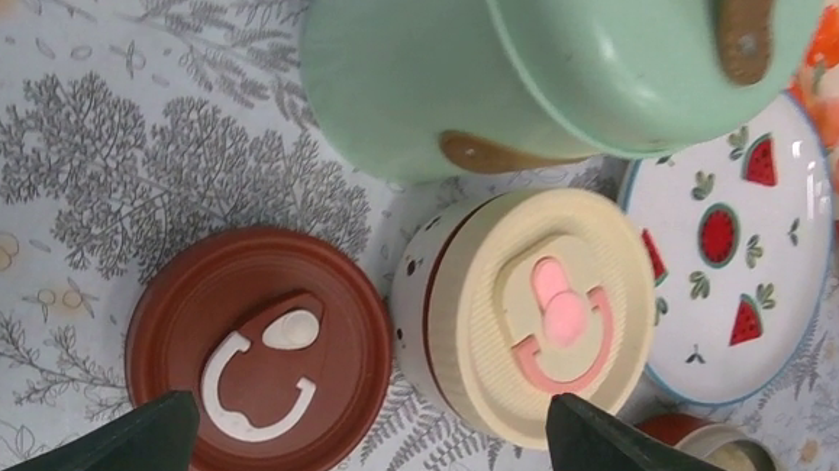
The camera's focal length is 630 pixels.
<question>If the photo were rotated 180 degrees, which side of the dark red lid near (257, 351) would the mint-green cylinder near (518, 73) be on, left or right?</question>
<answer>left</answer>
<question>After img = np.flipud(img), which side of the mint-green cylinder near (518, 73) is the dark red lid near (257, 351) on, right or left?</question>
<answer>left</answer>
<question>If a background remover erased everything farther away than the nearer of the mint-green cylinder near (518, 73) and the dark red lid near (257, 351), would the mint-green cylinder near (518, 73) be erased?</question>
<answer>no</answer>
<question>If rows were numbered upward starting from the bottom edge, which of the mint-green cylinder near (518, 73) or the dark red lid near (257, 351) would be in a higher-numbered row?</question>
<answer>the mint-green cylinder</answer>
